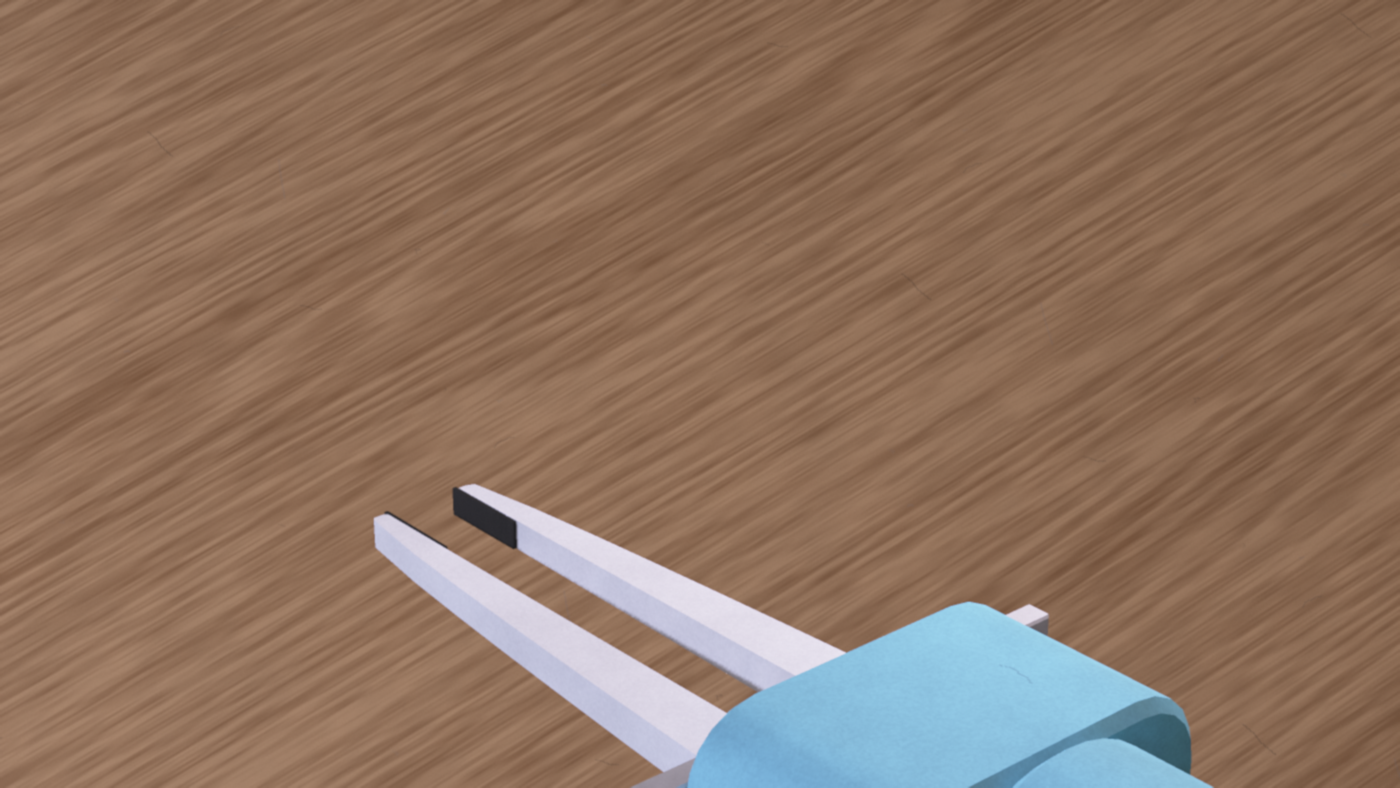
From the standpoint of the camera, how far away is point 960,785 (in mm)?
424

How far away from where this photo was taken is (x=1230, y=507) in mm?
1658

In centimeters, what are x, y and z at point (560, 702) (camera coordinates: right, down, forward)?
(-8.5, 18.7, 161.1)

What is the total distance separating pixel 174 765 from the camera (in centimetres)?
159.7

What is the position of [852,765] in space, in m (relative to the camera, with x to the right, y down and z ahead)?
(0.025, 0.060, 0.430)

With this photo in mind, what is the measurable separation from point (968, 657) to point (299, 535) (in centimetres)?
123.2

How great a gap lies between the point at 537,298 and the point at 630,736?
1245 millimetres

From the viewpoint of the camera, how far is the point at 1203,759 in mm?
1593

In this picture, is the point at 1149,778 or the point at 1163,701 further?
the point at 1163,701

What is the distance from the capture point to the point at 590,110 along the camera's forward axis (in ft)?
5.833

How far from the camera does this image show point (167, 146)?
5.805 ft

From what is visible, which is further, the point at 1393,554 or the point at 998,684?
the point at 1393,554

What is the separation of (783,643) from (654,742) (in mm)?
39

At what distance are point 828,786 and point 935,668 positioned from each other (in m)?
0.039

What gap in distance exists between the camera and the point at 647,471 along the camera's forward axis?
1671 millimetres

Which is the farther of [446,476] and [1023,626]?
[446,476]

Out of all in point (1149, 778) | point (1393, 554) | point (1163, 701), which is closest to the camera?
point (1149, 778)

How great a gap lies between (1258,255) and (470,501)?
1241 millimetres

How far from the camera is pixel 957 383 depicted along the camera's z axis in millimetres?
1694

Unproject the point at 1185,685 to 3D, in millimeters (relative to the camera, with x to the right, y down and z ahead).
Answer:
(295, 177, 1612)

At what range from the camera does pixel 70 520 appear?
1.661 meters

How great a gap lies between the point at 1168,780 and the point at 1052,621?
1218 mm

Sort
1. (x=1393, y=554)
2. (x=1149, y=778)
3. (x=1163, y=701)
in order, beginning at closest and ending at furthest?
(x=1149, y=778)
(x=1163, y=701)
(x=1393, y=554)
